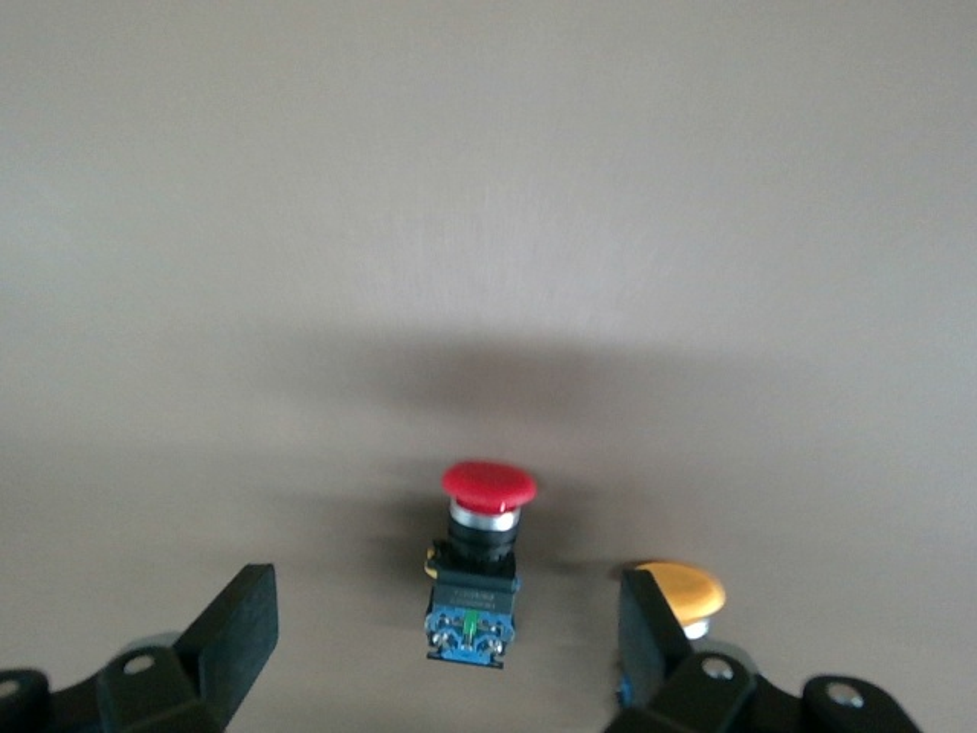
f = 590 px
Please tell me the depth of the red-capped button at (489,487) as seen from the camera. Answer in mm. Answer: 216mm
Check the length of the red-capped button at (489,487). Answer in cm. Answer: 3.5cm
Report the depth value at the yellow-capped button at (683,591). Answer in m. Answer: 0.227m
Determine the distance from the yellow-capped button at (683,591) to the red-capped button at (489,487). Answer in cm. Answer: 8.7cm
